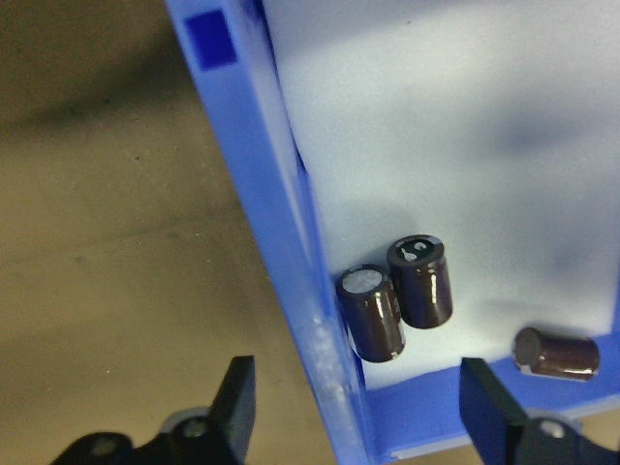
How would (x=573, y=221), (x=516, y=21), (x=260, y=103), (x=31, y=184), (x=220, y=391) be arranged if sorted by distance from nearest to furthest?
(x=260, y=103) → (x=220, y=391) → (x=516, y=21) → (x=31, y=184) → (x=573, y=221)

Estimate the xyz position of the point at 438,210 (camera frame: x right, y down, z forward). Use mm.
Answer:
(72, -13, 261)

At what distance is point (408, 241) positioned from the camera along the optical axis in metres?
0.261

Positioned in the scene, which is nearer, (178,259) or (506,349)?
(178,259)

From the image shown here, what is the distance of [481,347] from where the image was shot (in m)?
0.322

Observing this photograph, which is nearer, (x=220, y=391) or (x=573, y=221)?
(x=220, y=391)

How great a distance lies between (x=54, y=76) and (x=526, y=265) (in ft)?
0.938

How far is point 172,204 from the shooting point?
249 millimetres

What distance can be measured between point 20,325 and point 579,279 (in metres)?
0.362

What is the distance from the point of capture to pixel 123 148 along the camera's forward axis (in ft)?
0.758

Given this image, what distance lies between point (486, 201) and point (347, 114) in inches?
3.89

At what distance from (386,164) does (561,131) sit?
3.81 inches

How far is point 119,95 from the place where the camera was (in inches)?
8.59

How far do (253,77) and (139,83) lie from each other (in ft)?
0.508

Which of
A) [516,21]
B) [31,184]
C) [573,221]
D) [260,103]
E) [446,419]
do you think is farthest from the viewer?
[446,419]

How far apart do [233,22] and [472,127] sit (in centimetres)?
18.6

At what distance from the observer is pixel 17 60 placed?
0.206 meters

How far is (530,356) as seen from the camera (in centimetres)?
30.7

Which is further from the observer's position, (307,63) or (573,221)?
(573,221)

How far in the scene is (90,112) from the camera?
0.221 metres

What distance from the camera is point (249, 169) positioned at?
0.307ft

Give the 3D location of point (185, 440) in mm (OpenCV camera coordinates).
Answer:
(-29, 47, 101)

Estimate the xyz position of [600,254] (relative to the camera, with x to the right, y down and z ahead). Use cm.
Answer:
(18.4, 1.4, 28.8)
